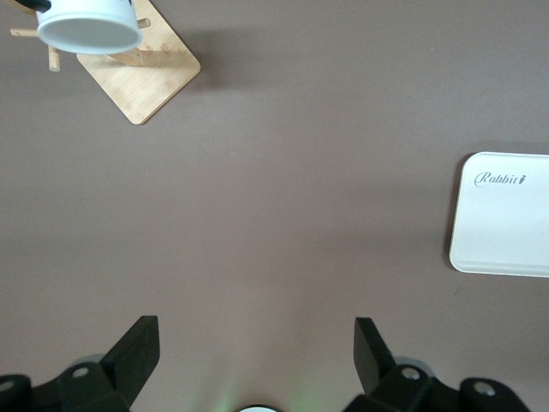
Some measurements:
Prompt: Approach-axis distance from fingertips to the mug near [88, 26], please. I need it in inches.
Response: 6.9 in.

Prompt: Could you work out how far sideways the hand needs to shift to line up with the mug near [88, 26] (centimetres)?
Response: Left: 17.2 cm.

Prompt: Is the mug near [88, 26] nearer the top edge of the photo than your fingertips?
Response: Yes.

